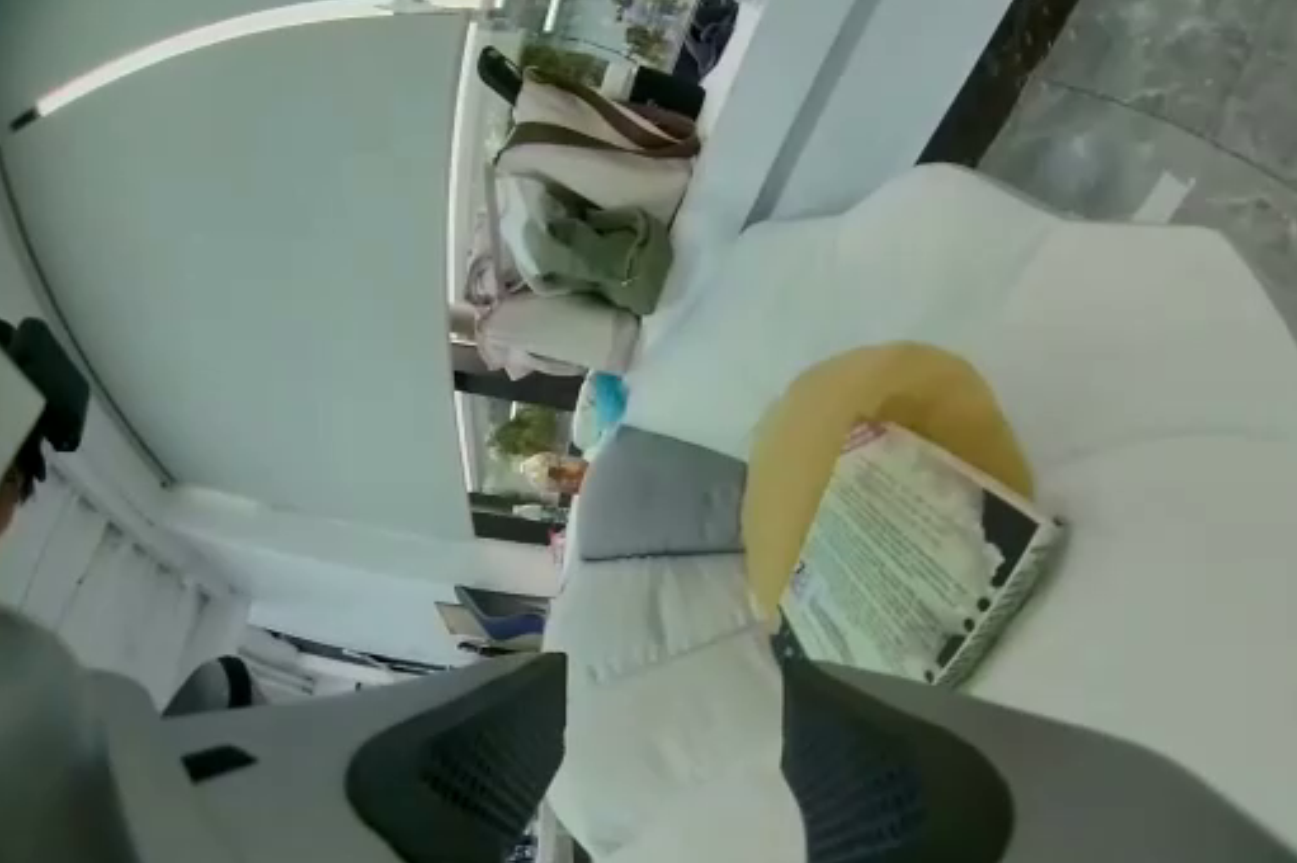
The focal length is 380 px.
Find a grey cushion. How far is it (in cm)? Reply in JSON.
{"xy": [663, 496], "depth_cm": 58.7}
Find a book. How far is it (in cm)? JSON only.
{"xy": [907, 559], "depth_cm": 21.5}
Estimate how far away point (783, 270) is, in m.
0.389
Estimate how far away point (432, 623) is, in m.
1.924
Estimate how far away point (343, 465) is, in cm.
110.5
